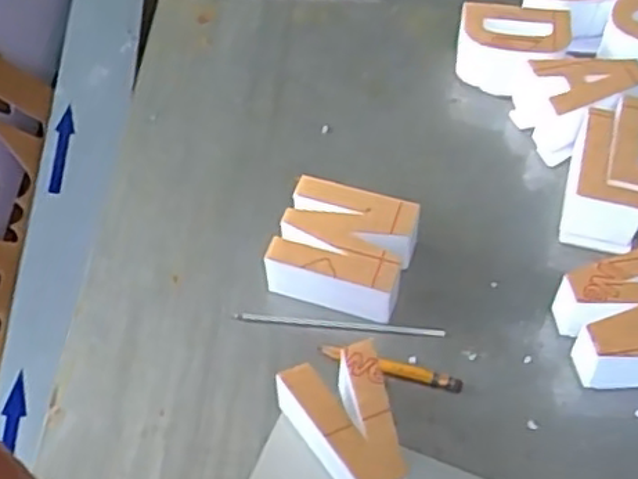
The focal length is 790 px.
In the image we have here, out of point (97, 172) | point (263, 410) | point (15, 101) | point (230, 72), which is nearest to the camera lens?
point (263, 410)

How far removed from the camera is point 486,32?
614 millimetres

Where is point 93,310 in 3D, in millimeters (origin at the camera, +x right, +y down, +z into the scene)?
(-147, 47, 521)

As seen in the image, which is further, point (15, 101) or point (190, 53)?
point (15, 101)

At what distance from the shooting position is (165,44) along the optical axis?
671 mm

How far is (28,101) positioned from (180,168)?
1.061 metres

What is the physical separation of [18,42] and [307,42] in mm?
1266

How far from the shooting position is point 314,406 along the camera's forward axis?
446 mm

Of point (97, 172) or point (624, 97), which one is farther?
point (97, 172)

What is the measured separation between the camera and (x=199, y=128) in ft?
2.022

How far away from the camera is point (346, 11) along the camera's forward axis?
2.247ft

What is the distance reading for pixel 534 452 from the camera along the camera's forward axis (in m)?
0.471

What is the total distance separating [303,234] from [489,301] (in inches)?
5.17

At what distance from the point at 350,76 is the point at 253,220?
0.153m

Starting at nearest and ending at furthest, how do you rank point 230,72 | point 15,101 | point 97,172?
1. point 230,72
2. point 15,101
3. point 97,172

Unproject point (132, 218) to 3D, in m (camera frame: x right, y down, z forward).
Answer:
(-0.131, -0.015, 0.559)

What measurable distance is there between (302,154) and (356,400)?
0.222 meters

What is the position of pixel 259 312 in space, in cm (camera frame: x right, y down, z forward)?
(-3.9, 4.8, 52.4)

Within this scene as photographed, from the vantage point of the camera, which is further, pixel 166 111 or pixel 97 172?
pixel 97 172

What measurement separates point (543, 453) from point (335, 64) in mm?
338

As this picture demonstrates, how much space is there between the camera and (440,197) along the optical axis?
0.580 m

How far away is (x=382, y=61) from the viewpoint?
646 millimetres

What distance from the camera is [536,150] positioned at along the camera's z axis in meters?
0.606
